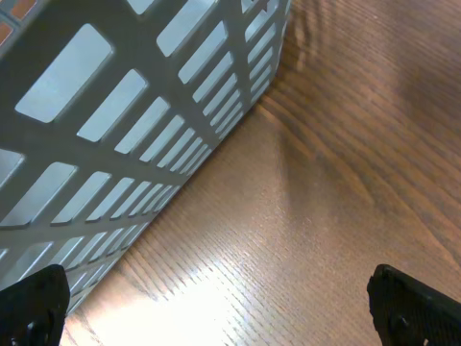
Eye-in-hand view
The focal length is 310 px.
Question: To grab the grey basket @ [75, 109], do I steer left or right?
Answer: Left

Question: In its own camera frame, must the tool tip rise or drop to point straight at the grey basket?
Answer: Up

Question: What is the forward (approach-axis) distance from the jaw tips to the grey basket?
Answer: 0.4 inches

